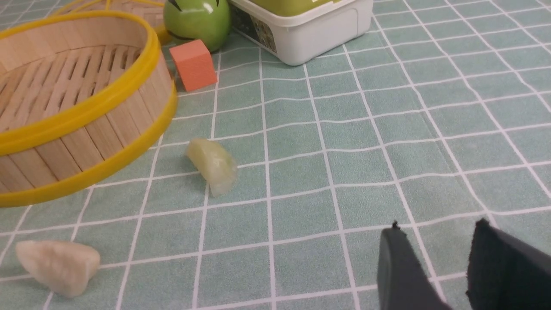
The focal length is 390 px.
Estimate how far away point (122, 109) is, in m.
0.320
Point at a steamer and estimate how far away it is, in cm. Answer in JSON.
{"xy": [86, 103], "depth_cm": 29.7}
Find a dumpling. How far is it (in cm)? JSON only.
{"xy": [212, 165], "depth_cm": 30.2}
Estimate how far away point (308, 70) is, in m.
0.421
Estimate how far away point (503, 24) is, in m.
0.443
